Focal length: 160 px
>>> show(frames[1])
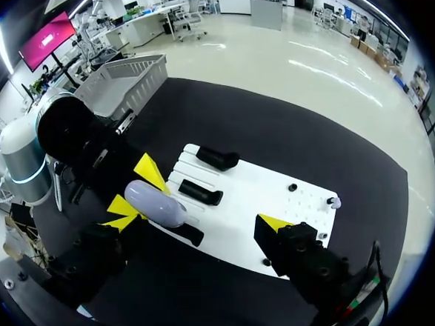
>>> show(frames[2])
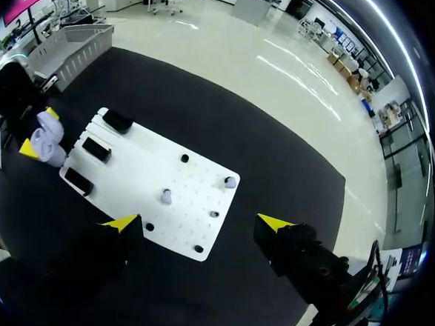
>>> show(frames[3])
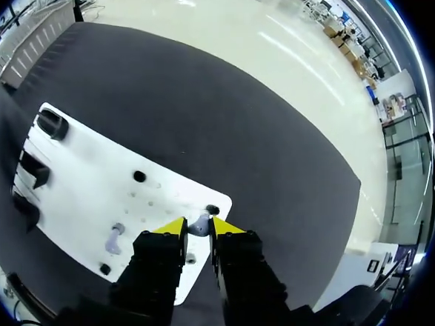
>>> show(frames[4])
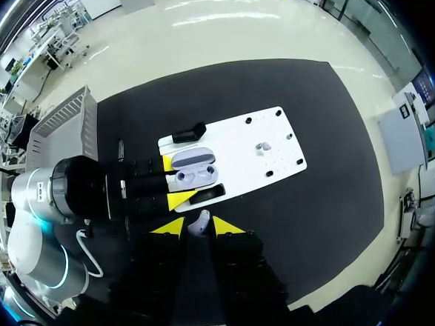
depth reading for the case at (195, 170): 17 centimetres
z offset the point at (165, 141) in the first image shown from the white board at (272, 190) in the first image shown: 6 centimetres
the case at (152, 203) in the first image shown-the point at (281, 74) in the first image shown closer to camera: The case at (152, 203) in the first image shown
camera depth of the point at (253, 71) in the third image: 23 centimetres
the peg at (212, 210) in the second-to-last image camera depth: 16 centimetres
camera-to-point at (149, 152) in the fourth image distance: 31 centimetres
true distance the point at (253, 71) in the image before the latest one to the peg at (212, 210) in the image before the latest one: 22 centimetres
